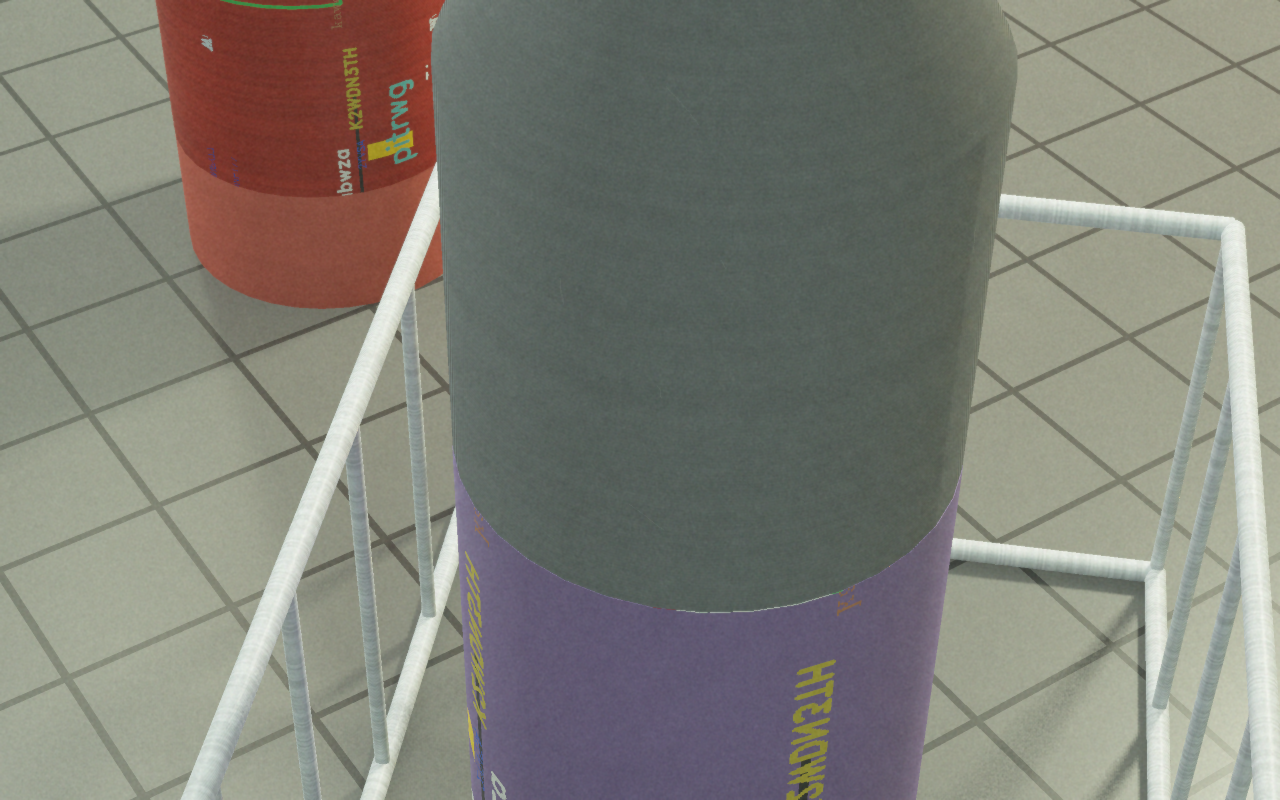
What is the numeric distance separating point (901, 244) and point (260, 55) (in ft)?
1.076

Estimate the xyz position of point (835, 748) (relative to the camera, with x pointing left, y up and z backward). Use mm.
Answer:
(-34, -60, -388)

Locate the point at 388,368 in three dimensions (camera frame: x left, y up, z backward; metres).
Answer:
(0.071, 0.009, -0.644)

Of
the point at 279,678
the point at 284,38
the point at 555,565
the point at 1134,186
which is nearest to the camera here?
the point at 555,565

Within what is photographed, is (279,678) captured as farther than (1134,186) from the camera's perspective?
No

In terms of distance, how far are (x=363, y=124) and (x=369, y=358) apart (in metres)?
0.174

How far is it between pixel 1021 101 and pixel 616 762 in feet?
1.382

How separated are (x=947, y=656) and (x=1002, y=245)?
0.174 metres

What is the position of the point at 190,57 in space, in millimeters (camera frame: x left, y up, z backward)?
(123, 94, -622)

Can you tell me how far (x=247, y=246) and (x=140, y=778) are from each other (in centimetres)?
18.3

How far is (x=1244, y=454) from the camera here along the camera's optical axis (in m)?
0.448

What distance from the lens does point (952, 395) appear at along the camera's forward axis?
355 millimetres

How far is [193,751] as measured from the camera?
53.6 cm

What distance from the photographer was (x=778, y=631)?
1.189ft

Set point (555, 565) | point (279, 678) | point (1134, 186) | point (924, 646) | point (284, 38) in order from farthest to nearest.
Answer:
point (1134, 186) → point (284, 38) → point (279, 678) → point (924, 646) → point (555, 565)

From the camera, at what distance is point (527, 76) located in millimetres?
314

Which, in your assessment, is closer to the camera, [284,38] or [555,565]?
[555,565]

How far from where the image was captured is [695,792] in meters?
0.386

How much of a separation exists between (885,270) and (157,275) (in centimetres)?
39.7

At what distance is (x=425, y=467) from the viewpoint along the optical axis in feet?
1.738

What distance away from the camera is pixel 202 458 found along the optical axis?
61.4 cm

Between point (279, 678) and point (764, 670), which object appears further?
point (279, 678)

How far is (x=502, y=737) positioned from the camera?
0.405m
